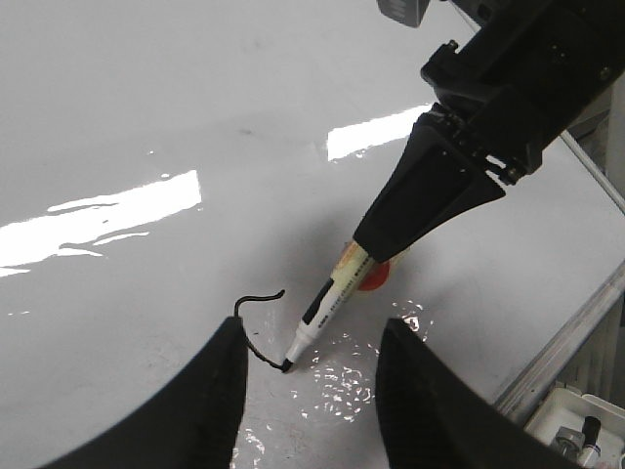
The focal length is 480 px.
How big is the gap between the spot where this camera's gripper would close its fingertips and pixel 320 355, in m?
0.159

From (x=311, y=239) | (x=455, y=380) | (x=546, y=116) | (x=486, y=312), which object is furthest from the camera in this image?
(x=486, y=312)

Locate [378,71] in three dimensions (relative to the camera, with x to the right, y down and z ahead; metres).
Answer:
(0.062, -0.137, 0.463)

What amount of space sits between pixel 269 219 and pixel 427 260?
0.127 metres

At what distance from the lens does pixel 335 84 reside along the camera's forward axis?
42.0 cm

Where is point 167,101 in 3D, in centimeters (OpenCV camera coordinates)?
(-9.7, -7.6, 32.1)

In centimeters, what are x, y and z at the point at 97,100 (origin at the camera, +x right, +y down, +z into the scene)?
(-13.1, -7.0, 29.5)

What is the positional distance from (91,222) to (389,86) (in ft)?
1.007

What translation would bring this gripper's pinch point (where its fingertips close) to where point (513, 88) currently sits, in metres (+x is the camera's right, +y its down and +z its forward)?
(0.081, -0.084, 0.078)

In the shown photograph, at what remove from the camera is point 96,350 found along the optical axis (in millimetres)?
217

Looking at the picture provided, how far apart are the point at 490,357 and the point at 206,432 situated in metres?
0.300

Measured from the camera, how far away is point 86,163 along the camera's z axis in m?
0.269

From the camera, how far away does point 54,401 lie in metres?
0.202

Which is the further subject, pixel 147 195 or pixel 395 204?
pixel 147 195

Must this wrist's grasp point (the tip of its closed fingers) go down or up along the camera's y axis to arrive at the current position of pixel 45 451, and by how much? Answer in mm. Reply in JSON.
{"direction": "down", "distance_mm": 60}

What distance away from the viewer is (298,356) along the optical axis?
26.1cm

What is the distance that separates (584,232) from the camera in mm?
496

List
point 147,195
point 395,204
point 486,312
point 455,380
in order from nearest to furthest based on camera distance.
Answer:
point 455,380 < point 395,204 < point 147,195 < point 486,312

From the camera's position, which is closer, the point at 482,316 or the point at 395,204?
the point at 395,204

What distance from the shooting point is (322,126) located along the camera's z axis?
385 mm

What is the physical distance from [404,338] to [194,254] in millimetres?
186

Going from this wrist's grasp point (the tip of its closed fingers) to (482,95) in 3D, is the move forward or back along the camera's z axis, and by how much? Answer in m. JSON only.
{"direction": "forward", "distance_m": 0.089}

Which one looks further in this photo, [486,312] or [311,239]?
[486,312]

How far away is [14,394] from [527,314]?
0.345 meters

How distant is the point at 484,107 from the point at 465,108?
0.022 meters

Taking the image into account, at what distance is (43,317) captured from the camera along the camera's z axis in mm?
215

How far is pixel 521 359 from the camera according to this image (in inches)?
13.90
